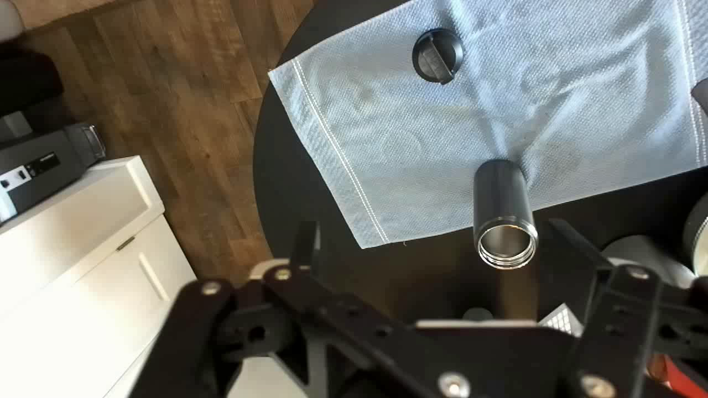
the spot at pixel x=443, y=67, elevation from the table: 8 centimetres
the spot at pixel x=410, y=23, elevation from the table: 0 centimetres
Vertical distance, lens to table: 69 centimetres
